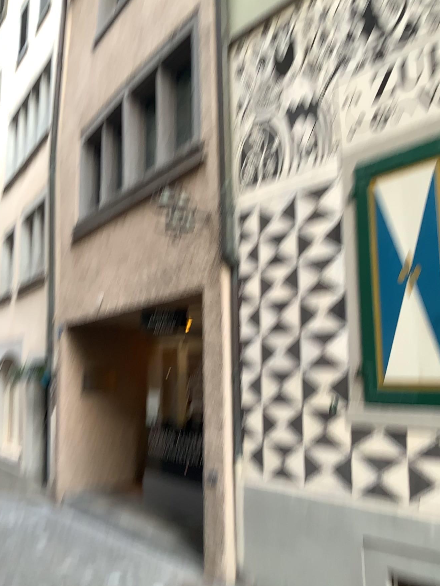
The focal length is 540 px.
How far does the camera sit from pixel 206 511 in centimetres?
448

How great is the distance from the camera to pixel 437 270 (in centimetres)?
313

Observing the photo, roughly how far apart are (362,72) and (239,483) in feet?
10.4

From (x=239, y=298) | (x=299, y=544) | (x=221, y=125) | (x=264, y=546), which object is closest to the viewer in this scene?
(x=299, y=544)

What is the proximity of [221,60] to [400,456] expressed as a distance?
3621mm

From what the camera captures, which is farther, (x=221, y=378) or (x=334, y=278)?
(x=221, y=378)

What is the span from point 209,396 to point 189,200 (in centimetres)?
178

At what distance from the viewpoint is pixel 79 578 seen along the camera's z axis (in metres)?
4.43

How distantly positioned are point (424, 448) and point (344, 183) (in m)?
1.82

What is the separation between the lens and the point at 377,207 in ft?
11.5

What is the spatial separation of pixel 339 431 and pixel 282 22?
317 cm

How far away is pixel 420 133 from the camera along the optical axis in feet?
10.9

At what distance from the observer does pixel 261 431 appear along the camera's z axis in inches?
161

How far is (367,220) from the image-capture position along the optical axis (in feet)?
11.5

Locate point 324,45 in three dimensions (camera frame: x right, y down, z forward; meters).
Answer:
(0.77, -1.82, 3.92)

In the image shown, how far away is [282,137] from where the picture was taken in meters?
4.20

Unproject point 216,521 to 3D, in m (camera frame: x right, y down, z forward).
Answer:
(-0.02, 1.85, 4.37)

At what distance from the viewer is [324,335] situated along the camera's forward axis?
12.3 ft

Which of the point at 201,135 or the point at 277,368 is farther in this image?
the point at 201,135

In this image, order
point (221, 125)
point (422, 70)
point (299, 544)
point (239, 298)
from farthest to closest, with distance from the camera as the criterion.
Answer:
point (221, 125)
point (239, 298)
point (299, 544)
point (422, 70)

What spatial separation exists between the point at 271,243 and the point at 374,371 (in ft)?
4.30

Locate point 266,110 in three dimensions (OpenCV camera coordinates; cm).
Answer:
(38, -149, 435)

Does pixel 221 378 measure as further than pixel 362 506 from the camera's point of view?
Yes
